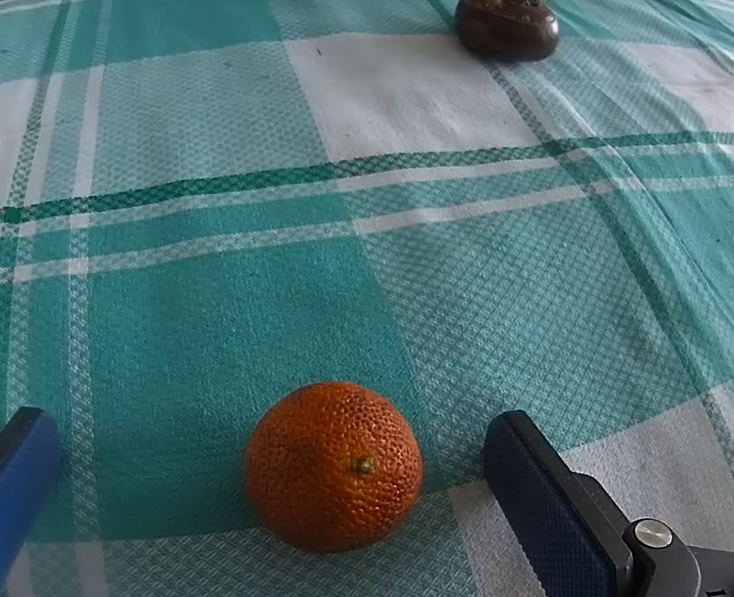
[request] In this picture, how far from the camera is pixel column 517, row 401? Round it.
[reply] Somewhere near 13 centimetres.
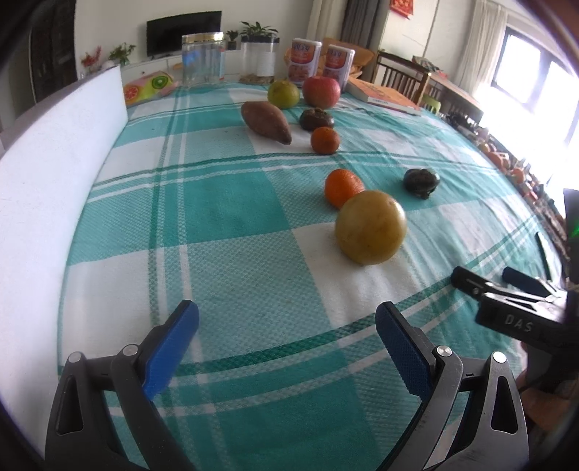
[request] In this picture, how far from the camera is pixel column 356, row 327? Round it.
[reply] Somewhere near 12 centimetres.
